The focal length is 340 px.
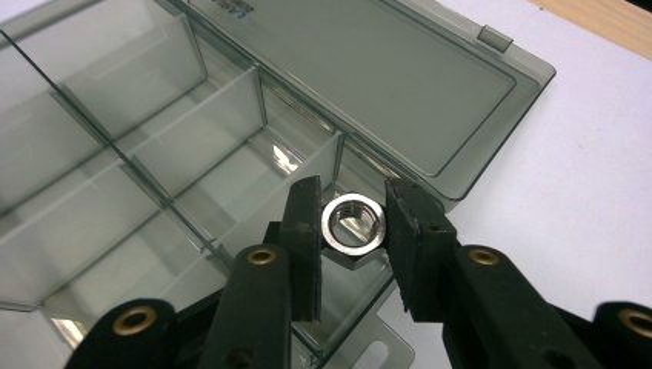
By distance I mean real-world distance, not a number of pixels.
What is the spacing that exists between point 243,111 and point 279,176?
0.114ft

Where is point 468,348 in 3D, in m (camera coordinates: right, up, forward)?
(0.026, -0.030, 0.062)

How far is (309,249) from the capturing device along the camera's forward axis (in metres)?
0.070

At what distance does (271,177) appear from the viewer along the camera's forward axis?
164 mm

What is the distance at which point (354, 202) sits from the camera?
9.7cm

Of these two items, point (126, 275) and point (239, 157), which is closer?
point (126, 275)

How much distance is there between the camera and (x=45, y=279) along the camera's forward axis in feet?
0.413

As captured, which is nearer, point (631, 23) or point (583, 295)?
point (583, 295)

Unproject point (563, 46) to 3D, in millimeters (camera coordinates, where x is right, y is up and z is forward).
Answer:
(158, 91, 220)

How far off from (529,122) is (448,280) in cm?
16.0

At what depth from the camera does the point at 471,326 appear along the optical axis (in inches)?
2.37

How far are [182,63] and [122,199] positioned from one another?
3.13 inches

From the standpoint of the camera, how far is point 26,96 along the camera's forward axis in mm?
167

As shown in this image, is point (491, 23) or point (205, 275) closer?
point (205, 275)

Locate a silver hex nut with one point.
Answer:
[352, 223]

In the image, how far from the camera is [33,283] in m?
0.123

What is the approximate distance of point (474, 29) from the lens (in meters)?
0.214

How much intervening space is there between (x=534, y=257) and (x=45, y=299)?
0.687 feet
